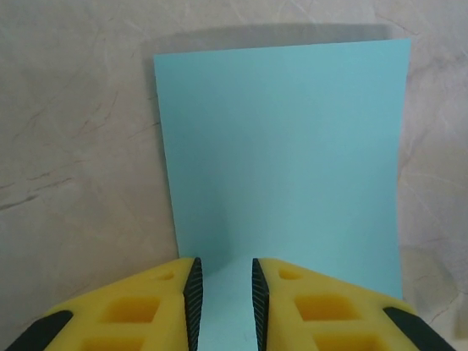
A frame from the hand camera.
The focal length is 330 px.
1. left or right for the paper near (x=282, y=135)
The answer is right.
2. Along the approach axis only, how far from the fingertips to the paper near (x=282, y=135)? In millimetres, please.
Approximately 26 millimetres.
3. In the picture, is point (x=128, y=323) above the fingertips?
No.
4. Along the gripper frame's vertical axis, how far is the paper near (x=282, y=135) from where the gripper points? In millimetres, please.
Move 31 millimetres up.
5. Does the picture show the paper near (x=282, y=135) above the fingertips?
Yes.
